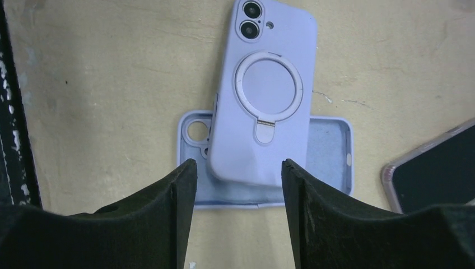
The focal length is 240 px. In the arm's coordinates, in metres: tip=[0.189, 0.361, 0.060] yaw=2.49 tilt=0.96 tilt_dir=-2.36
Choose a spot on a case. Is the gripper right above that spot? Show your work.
Case: pixel (220, 194)
Spot straight below the gripper: (233, 161)
Gap right in the image ≈ -0.007 m
Gap up in the image ≈ -0.028 m
Image right, in the arm's axes = (cos(yaw), sin(yaw)) = (cos(2.49), sin(2.49)) = (-0.795, 0.606)
Image up, in the arm's axes = (-sin(yaw), cos(yaw)) = (-0.606, -0.795)
Move = gap right * image right + gap up * image up = -0.007 * (-0.795, 0.606) + (-0.028) * (-0.606, -0.795) = (0.023, 0.018) m
Target = tip + move = (0.189, 0.361) + (0.023, 0.018) = (0.212, 0.379) m
Length of the move = sqrt(0.023^2 + 0.018^2) = 0.029 m
Lined up (within 0.02 m)? 0.029 >= 0.02, so no
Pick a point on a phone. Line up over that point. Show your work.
Phone: pixel (262, 102)
Spot straight below the gripper: (233, 161)
Gap right in the image ≈ 0.023 m
Gap up in the image ≈ 0.044 m
Image right, in the arm's axes = (cos(yaw), sin(yaw)) = (cos(2.49), sin(2.49)) = (-0.795, 0.606)
Image up, in the arm's axes = (-sin(yaw), cos(yaw)) = (-0.606, -0.795)
Move = gap right * image right + gap up * image up = 0.023 * (-0.795, 0.606) + 0.044 * (-0.606, -0.795) = (-0.045, -0.021) m
Target = tip + move = (0.189, 0.361) + (-0.045, -0.021) = (0.144, 0.340) m
Length of the move = sqrt((-0.045)^2 + (-0.021)^2) = 0.050 m
Already lined up (within 0.02 m)? 0.050 >= 0.02, so no
